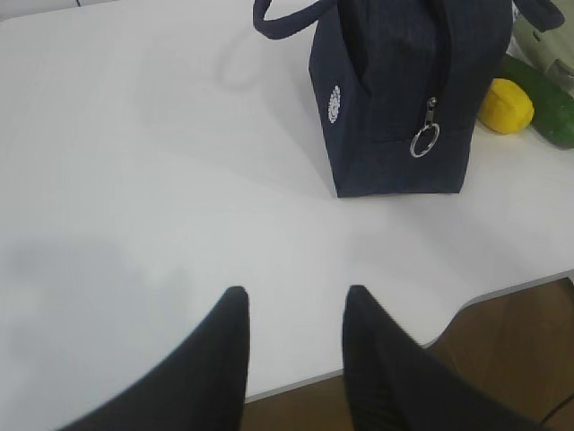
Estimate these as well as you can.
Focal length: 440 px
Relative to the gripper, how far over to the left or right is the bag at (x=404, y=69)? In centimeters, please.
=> Roughly 7.7 centimeters to the right for the bag at (x=404, y=69).
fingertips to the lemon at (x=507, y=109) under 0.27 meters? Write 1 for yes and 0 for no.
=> 0
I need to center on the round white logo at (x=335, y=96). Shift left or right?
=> The round white logo at (x=335, y=96)? right.
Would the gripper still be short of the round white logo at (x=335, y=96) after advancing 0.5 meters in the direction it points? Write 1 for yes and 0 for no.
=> 0
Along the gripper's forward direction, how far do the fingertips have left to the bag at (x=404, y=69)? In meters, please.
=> The bag at (x=404, y=69) is 0.222 meters ahead.
